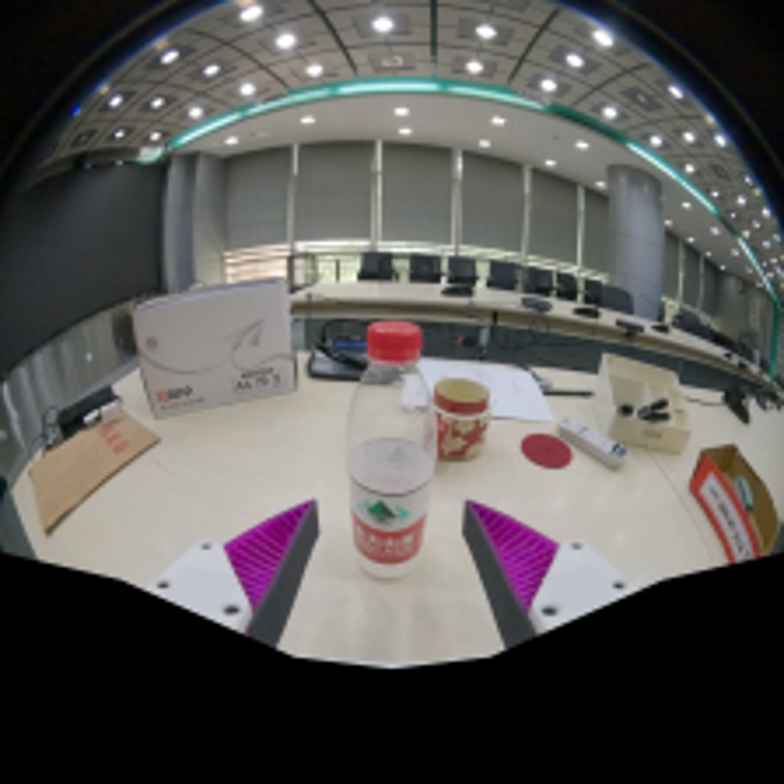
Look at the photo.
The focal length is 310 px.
(1) Does the cardboard box at pixel column 204, row 348 appear somewhere other than right of the photo's centre?
A) no B) yes
Solution: B
(2) Using a depth slice that isolates whichever of the bottle at pixel column 393, row 442 and the cup is nearer, would the slice exclude the cup?
A) no B) yes
Solution: B
(3) Where should a highlight box go to cover the cardboard box at pixel column 204, row 348, left or right?
A) right B) left
Solution: B
(4) In a camera coordinate system whose z axis points into the scene, would the bottle at pixel column 393, row 442 sit at a lower z than the cup?
A) no B) yes
Solution: B
